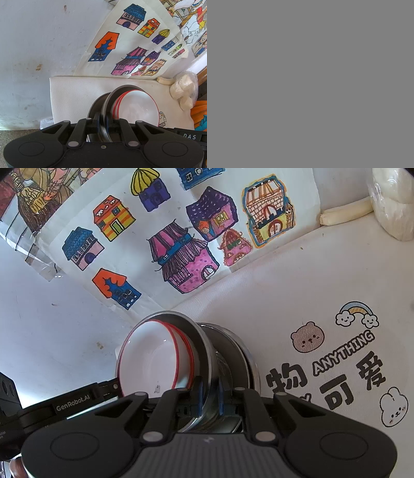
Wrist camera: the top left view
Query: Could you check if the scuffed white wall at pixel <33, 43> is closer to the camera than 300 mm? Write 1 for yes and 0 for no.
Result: 1
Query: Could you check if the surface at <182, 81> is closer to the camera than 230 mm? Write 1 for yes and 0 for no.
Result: 0
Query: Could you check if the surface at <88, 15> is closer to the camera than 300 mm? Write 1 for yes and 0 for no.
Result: 1
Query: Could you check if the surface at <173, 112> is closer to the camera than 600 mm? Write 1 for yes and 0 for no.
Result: 1
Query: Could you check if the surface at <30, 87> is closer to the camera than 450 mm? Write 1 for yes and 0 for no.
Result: 1
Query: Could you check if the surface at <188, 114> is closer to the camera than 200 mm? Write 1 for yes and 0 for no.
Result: 0
